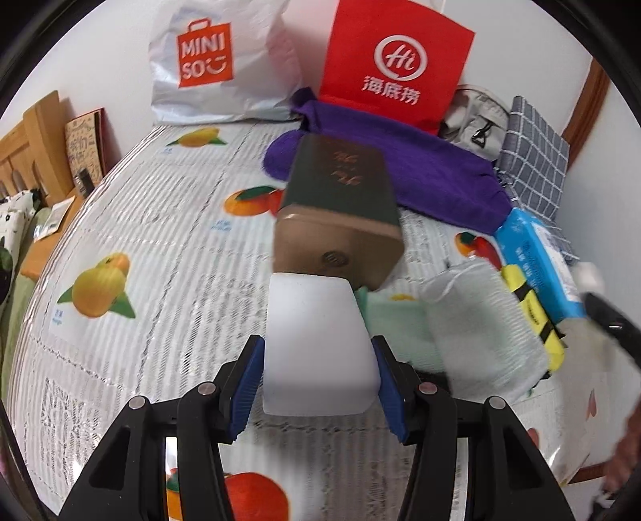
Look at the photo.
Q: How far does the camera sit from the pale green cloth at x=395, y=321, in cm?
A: 16 centimetres
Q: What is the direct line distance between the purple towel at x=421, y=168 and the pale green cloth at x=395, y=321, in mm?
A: 273 millimetres
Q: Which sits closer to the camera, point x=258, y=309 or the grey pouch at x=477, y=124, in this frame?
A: point x=258, y=309
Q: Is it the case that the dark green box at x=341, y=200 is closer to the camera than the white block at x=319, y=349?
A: no
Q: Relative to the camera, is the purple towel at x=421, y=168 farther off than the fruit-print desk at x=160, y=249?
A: yes
